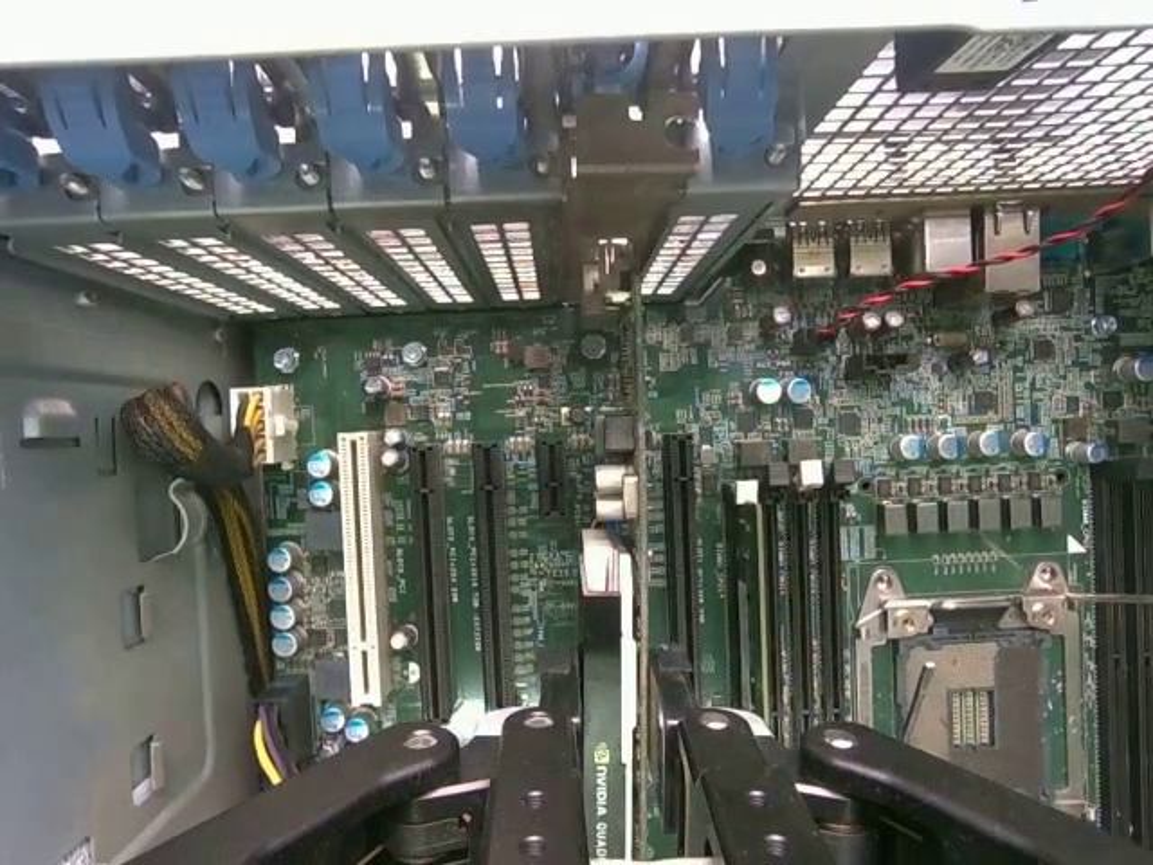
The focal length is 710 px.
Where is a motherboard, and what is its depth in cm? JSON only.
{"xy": [858, 514], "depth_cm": 23.5}
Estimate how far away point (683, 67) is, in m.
0.115
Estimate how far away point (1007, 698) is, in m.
0.234
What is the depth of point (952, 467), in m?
0.235
